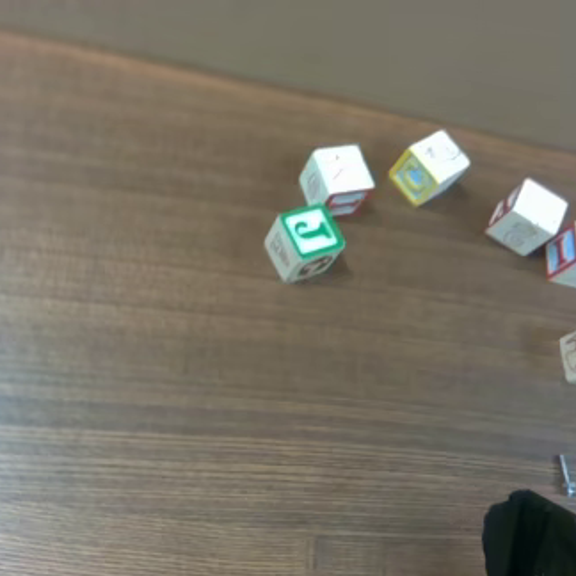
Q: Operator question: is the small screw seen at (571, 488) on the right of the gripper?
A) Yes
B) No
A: A
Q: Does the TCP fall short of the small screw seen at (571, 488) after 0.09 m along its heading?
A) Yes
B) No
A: A
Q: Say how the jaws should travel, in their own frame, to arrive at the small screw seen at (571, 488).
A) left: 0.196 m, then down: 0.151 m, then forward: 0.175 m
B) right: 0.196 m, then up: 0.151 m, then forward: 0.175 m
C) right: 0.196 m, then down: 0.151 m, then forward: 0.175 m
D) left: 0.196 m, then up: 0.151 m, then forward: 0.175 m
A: C
